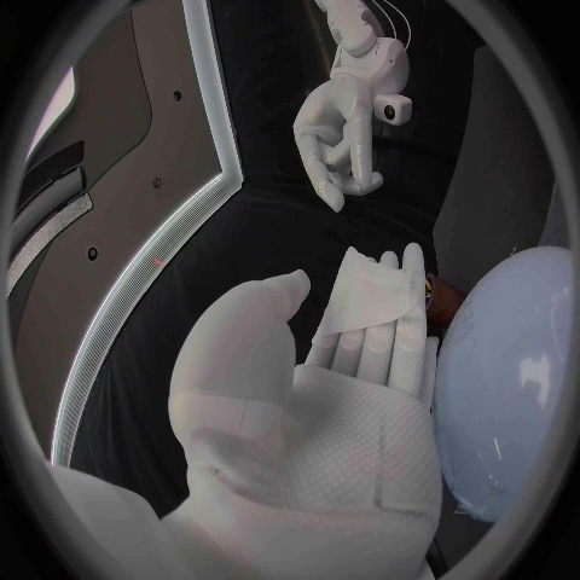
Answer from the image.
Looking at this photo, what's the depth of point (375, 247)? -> Around 32.3 inches.
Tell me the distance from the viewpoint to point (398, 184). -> It's roughly 33.4 inches from the lens.
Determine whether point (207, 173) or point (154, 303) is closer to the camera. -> Point (154, 303) is in front.
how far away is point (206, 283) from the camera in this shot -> 39.6 inches.
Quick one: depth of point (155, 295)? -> Its depth is about 40.0 inches.
